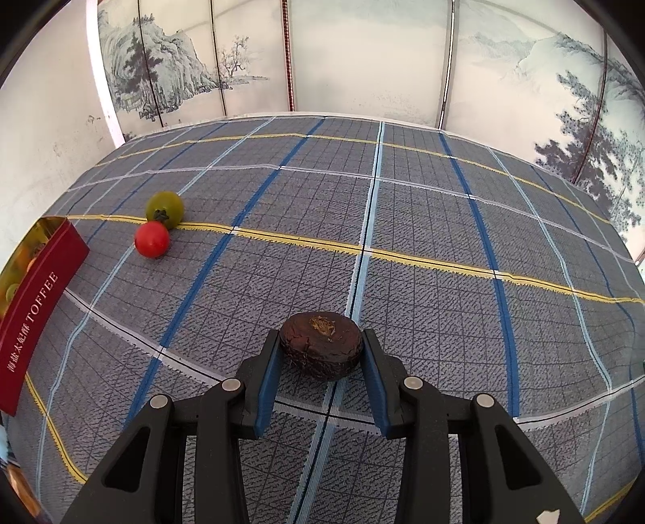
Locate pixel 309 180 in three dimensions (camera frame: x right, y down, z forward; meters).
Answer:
(-0.011, -0.091, 0.232)

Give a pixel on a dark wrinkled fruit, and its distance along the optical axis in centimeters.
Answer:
[321, 345], 9.9 centimeters

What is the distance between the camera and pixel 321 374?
0.329 feet

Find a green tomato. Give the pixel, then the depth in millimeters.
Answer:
(164, 208), 173 millimeters

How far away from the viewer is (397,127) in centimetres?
35.6

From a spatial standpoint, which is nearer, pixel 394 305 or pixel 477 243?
pixel 394 305

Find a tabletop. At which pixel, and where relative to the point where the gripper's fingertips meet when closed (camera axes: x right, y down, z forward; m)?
(403, 210), offset (0.069, -0.090, 0.069)

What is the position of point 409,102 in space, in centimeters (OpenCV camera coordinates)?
(26.8, -51.6, 58.7)

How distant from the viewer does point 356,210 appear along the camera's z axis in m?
0.198

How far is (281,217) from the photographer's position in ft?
0.637

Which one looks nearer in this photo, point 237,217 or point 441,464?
point 441,464

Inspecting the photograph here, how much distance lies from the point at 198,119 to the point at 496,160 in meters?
1.309

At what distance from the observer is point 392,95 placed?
23.06 inches

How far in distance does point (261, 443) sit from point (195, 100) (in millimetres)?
1393

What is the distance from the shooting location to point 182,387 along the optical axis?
10.8 cm

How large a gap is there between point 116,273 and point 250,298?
5.43 inches

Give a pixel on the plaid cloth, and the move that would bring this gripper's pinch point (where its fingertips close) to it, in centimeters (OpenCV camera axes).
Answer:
(444,250), offset (9.0, -5.3, 3.8)

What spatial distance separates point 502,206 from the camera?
0.210 meters

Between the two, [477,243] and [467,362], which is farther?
[477,243]

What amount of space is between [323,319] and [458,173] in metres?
0.259

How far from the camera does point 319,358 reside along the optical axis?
0.313 feet
